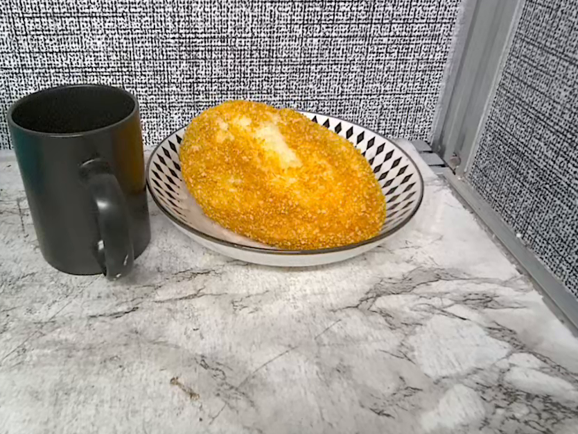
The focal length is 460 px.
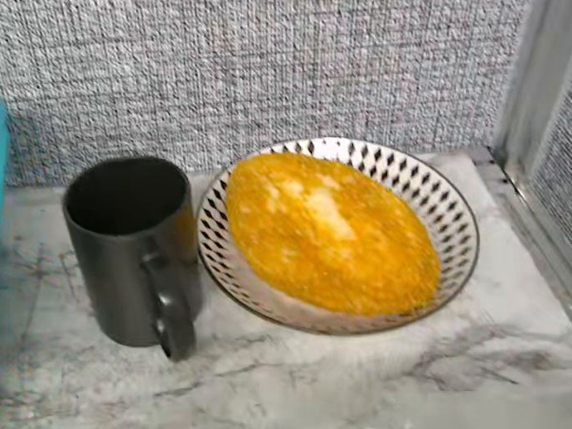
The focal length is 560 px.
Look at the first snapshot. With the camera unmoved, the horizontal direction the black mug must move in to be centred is right.
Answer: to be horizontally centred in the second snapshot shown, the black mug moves right.
